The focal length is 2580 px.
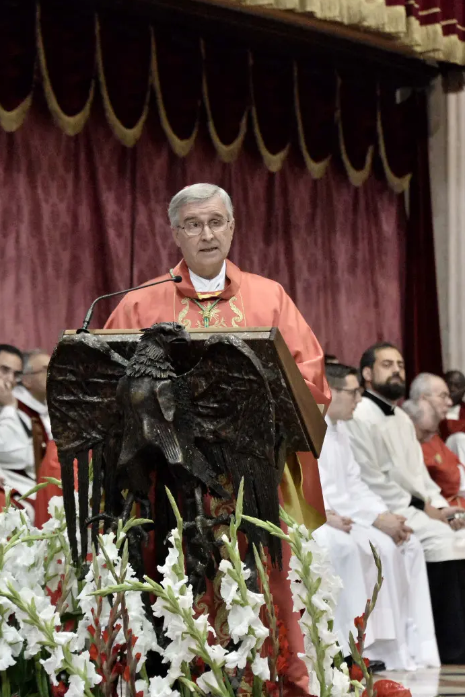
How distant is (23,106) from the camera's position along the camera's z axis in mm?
17614

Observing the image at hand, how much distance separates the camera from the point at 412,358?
22.8 m

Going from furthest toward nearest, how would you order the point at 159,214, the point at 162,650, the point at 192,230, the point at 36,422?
the point at 159,214 > the point at 36,422 > the point at 192,230 > the point at 162,650

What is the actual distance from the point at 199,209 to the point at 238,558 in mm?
2169

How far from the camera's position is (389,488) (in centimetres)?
1638

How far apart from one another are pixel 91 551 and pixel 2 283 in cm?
1182

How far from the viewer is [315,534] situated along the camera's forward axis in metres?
13.0

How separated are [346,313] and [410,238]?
49.5 inches

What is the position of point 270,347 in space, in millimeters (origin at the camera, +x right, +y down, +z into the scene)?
(89, -2, 5989)

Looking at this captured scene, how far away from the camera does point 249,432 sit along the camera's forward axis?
19.9ft

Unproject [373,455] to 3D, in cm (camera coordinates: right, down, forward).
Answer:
(91, 69, 1662)

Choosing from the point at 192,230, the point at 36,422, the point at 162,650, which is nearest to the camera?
the point at 162,650

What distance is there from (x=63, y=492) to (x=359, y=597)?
332 inches

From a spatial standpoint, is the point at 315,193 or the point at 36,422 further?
the point at 315,193

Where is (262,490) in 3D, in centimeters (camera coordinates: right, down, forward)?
(7, 33, 603)

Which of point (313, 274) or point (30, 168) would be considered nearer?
point (30, 168)

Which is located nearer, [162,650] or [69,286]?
[162,650]

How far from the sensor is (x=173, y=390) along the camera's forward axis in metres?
6.10

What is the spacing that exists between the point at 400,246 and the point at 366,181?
2.97ft

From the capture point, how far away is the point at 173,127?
19586mm

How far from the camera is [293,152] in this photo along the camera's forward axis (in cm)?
2187

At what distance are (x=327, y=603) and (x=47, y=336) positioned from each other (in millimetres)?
13134

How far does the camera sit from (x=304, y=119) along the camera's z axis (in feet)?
70.7
